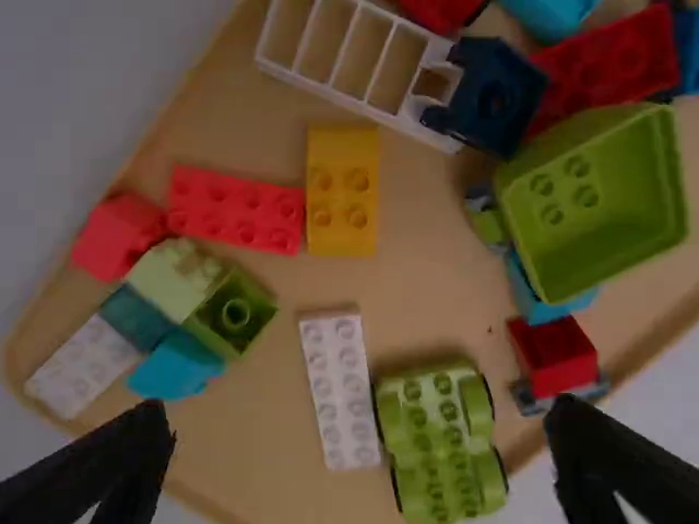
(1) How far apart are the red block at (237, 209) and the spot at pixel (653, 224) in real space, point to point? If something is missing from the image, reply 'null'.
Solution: about 18.1 centimeters
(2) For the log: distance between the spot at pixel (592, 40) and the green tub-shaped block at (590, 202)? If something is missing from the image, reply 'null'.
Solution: about 6.4 centimeters
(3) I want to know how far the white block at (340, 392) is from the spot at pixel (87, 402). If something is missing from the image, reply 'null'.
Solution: about 14.3 centimeters
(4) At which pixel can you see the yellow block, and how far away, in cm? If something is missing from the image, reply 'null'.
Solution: (342, 191), 19.0 centimeters
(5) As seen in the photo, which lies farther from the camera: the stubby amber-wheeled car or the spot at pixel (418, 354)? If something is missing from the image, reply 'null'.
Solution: null
